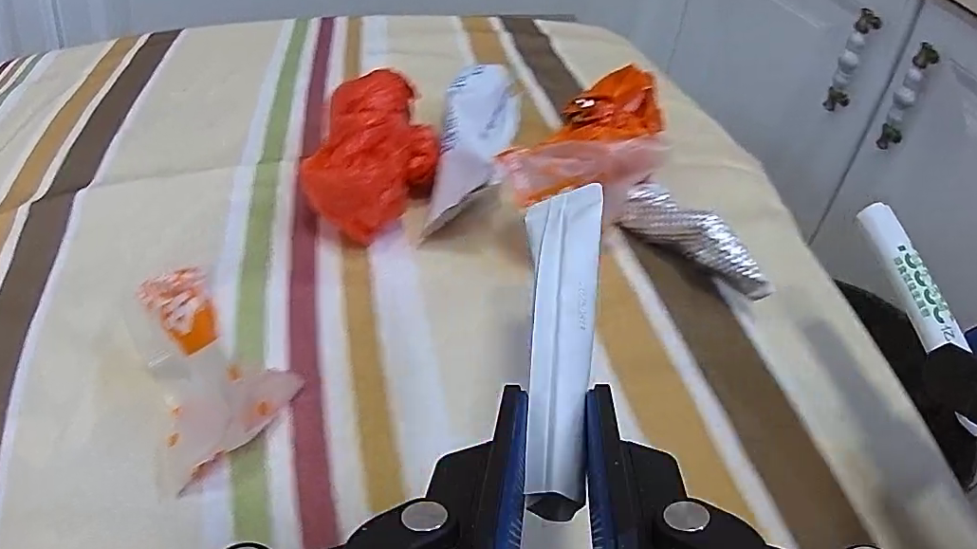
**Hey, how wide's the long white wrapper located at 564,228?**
14 mm.

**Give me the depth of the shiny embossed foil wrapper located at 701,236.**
226 mm.

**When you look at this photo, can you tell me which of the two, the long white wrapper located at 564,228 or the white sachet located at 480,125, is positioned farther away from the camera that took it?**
The white sachet.

